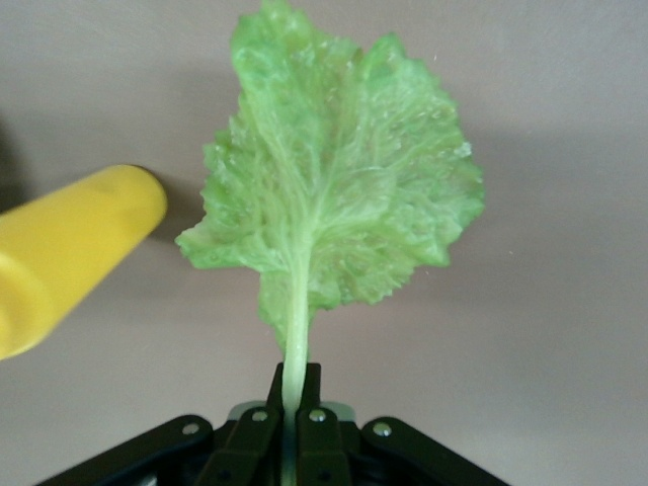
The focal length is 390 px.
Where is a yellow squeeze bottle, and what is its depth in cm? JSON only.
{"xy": [68, 237], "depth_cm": 16.3}
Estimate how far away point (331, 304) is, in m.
0.156
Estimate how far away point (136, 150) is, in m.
0.250
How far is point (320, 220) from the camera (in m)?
0.142
